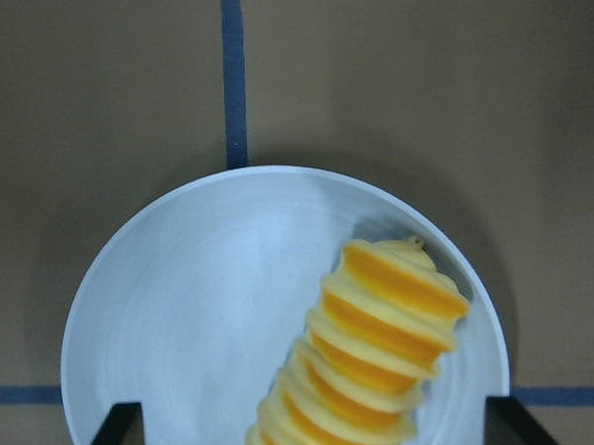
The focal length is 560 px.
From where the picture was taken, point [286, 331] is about 27.4 cm away.
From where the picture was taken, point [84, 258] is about 27.6 cm away.
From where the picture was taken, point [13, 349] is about 28.5 cm away.
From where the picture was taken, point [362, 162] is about 26.2 cm away.
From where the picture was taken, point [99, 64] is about 25.8 cm away.
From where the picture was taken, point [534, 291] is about 26.9 cm away.
